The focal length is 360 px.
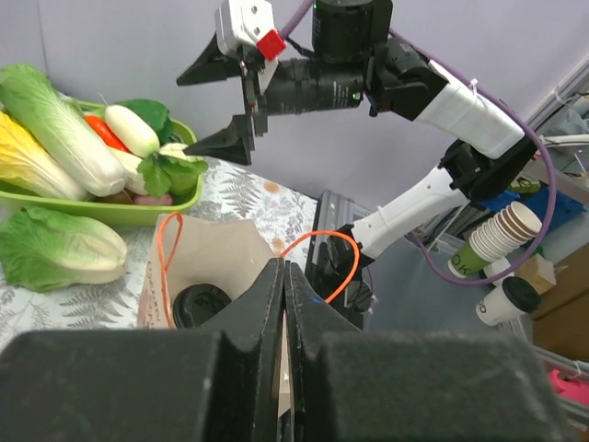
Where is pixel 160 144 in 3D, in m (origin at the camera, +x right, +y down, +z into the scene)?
(-0.260, -0.164, 0.738)

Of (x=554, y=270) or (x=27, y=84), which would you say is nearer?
(x=27, y=84)

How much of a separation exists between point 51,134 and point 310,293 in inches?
25.00

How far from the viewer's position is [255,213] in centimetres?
82.4

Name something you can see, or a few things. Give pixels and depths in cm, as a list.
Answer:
- lid [200,306]: 46.4 cm
- bag [217,263]: 47.0 cm

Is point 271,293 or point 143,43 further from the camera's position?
point 143,43

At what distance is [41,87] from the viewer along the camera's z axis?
0.612 metres

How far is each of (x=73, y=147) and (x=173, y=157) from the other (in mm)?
157

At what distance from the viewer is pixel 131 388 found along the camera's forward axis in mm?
31

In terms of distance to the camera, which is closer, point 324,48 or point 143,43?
point 324,48

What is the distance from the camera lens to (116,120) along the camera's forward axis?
661 millimetres

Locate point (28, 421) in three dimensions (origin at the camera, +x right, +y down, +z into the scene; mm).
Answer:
(-21, 16, 29)

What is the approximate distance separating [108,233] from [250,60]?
39.7 cm

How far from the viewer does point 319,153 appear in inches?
35.59

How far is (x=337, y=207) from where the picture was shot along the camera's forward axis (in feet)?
3.107

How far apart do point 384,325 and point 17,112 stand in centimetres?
78.1

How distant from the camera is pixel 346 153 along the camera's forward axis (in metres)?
0.892

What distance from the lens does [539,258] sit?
1.886m
